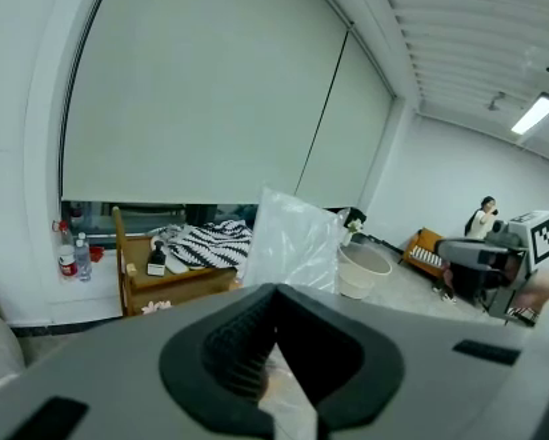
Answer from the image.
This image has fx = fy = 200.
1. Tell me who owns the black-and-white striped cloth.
The photo can't tell me that.
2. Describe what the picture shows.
A wide-angle view past a dark gripper shows a white-walled room with large pale blinds, a wooden piece of furniture holding a black-and-white striped cloth, bottles on a ledge, a pale bin and a person in the background.
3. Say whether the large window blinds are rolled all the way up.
No, they are mostly lowered.
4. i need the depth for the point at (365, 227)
412cm.
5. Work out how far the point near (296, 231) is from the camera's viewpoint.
14cm.
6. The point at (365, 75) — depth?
184cm.
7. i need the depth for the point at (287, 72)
119cm.
